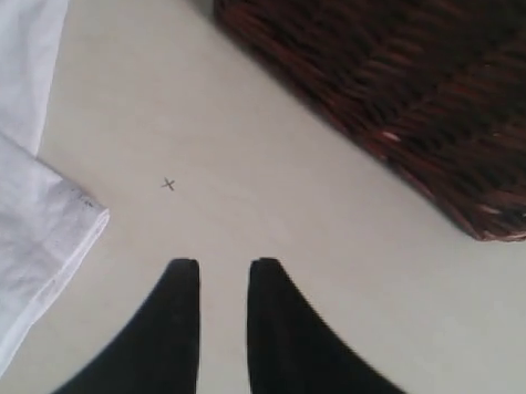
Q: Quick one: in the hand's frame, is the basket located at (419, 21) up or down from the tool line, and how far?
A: 37 mm up.
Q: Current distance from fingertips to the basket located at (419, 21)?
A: 201 mm.
